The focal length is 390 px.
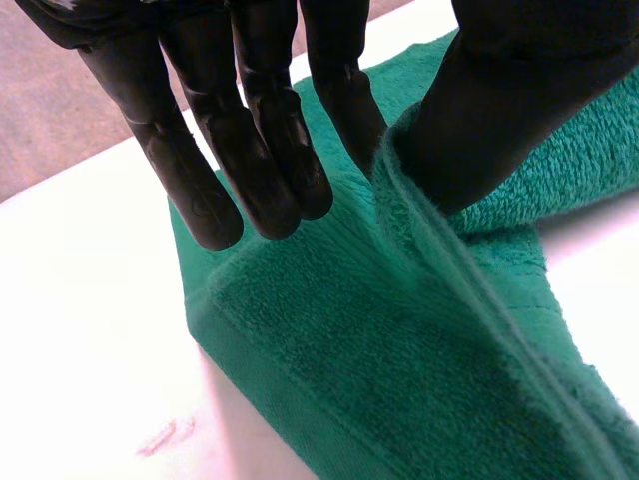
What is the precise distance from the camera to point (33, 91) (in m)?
0.55

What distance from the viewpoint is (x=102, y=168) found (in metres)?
0.55

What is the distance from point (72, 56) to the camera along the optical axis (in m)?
0.55

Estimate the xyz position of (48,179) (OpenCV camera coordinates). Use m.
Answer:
(-0.416, -0.098, 0.594)

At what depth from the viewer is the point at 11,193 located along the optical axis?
23.31 inches

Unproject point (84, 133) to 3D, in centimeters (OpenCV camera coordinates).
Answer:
(-36.1, -16.8, 59.4)

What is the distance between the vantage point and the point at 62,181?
1.845ft

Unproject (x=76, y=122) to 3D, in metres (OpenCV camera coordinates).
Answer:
(-0.367, -0.181, 0.583)

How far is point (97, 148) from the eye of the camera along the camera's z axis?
24.00 inches

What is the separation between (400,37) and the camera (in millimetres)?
545

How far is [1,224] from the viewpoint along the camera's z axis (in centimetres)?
50.1

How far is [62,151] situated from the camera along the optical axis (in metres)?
0.59
